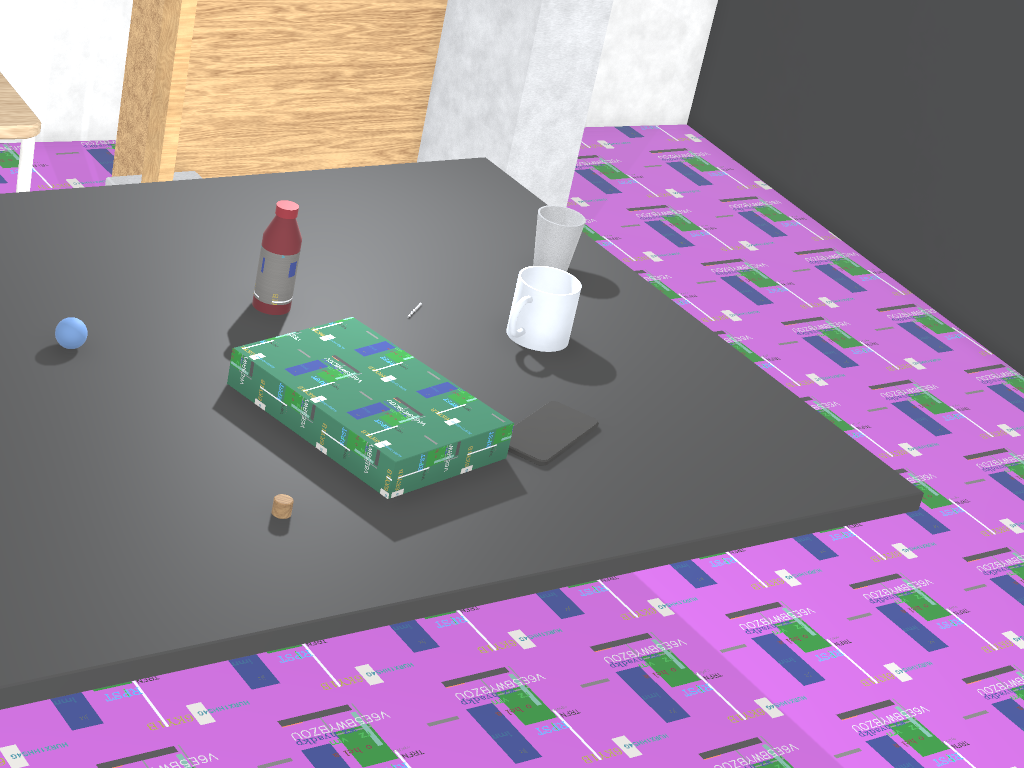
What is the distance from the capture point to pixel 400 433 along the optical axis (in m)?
2.617

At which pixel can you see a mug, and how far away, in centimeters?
(543, 308), 296.8 centimeters

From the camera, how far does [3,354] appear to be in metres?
2.701

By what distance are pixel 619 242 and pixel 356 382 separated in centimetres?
307.3

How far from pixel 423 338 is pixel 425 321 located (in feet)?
0.171

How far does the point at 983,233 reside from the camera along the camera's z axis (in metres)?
5.561

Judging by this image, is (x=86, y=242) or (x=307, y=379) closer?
(x=307, y=379)

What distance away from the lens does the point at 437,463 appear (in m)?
2.618

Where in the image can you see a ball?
[71,333]

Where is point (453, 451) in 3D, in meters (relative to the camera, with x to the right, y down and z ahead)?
(-0.070, 0.081, 2.630)

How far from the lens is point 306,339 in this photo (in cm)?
278.0

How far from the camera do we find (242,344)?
284.6 centimetres

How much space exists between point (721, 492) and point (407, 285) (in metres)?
0.604

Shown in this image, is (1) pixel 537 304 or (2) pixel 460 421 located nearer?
(2) pixel 460 421

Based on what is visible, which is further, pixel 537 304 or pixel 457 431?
pixel 537 304

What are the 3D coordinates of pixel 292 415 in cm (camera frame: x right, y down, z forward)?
(-26.8, 3.8, 266.9)

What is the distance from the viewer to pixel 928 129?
5.702m

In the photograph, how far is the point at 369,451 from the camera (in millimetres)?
2583

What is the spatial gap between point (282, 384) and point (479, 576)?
38.0cm
